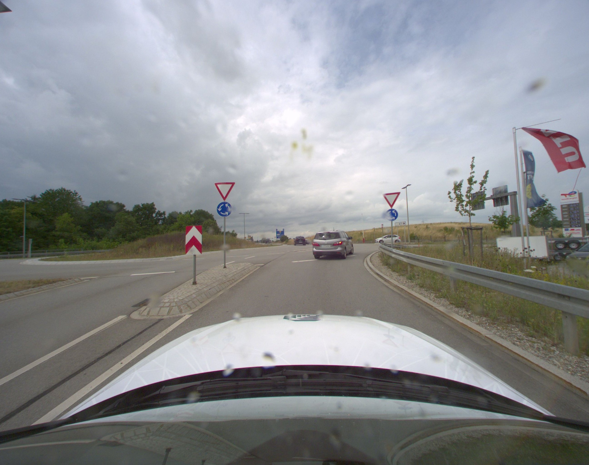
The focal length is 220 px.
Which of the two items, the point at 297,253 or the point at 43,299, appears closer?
the point at 43,299

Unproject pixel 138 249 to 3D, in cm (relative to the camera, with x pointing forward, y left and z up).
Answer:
(2264, 1650, -185)

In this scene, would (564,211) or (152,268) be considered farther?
(564,211)

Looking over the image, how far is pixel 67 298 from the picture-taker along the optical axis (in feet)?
17.6

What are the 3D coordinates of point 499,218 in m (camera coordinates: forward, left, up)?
(21.44, -19.53, 1.19)

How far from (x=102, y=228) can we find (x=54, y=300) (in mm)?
56097

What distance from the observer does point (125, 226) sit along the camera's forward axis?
1939 inches

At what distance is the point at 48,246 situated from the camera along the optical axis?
4566 cm

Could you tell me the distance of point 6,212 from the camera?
133 ft

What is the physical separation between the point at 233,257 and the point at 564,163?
18.9 meters

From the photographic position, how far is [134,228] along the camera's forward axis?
163 ft

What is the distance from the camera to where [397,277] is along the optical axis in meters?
6.74

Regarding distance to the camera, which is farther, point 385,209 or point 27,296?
point 385,209

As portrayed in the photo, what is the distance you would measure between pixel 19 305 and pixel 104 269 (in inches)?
280

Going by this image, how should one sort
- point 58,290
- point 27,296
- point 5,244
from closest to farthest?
point 27,296, point 58,290, point 5,244

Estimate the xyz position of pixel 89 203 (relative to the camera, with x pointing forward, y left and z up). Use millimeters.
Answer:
(59433, 56442, 7467)

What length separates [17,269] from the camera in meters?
12.9

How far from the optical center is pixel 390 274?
23.6ft

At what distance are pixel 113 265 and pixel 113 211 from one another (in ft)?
202

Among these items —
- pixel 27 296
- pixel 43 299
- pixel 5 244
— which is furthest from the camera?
pixel 5 244

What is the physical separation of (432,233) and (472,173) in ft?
158

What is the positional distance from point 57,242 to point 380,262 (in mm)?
64841

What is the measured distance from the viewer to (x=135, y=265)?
12.0 metres
